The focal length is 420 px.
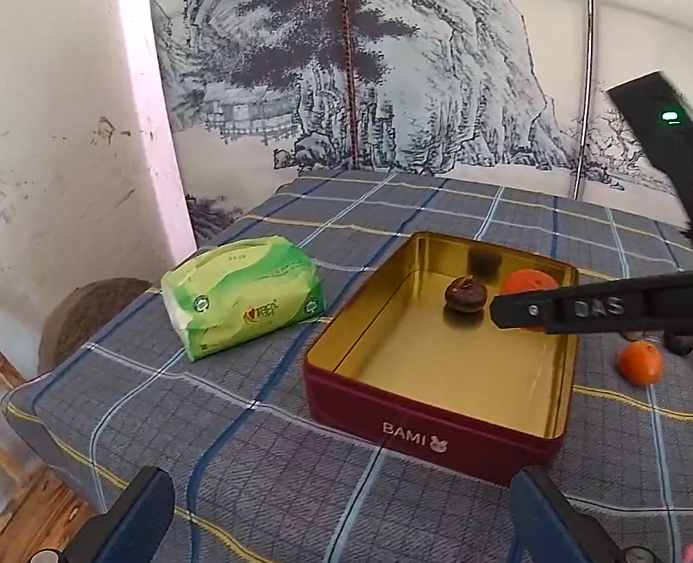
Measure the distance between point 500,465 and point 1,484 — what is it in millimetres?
952

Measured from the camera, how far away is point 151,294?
18.12 inches

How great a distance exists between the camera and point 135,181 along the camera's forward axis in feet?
3.380

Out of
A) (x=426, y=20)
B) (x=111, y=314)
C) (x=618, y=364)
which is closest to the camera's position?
(x=618, y=364)

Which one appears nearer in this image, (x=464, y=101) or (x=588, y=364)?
(x=588, y=364)

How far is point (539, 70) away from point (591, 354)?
2.148 ft

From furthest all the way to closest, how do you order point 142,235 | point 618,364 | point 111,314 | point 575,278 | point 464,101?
1. point 142,235
2. point 111,314
3. point 464,101
4. point 575,278
5. point 618,364

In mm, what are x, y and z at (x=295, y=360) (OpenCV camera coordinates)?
(-42, 65, 344)

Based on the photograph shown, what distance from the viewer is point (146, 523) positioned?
81 mm

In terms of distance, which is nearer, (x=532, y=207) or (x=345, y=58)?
(x=532, y=207)

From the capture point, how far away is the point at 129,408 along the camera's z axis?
0.979 feet

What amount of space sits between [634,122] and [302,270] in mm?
301

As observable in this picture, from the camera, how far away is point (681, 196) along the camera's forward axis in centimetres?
11.6

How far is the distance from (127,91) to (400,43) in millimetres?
698

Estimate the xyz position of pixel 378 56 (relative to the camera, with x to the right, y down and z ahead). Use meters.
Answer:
(0.066, -0.480, 0.801)

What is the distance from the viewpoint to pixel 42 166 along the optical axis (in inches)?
29.41

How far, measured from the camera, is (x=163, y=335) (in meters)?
0.389

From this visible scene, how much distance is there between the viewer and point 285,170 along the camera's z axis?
39.29 inches

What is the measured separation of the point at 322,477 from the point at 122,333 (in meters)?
0.277

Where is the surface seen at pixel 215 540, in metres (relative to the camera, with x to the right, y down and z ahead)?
(-0.086, 0.164, 0.226)

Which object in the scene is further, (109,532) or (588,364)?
(588,364)

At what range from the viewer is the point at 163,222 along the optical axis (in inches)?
45.31

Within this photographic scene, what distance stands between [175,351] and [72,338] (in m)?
0.618
